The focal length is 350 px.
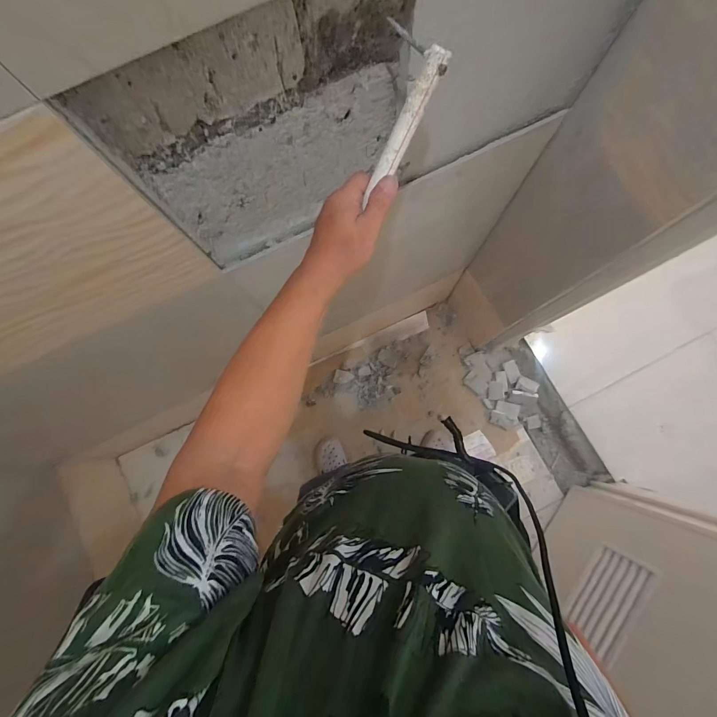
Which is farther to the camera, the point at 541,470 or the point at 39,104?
the point at 541,470

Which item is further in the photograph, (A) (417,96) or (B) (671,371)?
(B) (671,371)

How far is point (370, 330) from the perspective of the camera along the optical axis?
1.427 metres

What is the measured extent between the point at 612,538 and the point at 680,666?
0.367m

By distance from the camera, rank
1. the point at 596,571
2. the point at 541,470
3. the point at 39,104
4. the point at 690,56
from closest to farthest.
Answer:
the point at 39,104
the point at 690,56
the point at 596,571
the point at 541,470

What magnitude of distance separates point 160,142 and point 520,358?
1.354 m

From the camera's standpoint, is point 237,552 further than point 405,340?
No

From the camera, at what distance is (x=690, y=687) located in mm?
767

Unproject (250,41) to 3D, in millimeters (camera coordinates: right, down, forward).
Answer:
(-92, -270, 302)

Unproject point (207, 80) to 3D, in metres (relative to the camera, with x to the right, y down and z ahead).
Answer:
(-0.135, -0.248, 0.317)

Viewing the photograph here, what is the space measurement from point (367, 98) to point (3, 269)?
18.10 inches

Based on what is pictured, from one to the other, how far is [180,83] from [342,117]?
0.182 metres

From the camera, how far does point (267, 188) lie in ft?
1.547

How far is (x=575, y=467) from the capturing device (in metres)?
1.375

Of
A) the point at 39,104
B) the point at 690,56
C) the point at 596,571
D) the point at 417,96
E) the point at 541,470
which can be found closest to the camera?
the point at 39,104

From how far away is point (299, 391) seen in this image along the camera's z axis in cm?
37.9

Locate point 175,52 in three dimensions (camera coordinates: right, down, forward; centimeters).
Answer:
(-14.8, -24.7, 28.6)

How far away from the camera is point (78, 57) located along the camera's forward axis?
0.242 metres

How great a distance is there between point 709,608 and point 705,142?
92.1cm

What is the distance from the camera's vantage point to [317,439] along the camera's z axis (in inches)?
55.00

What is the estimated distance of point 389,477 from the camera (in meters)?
0.381

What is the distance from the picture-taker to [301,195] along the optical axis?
0.517 meters

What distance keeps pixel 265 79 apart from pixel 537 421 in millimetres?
1406
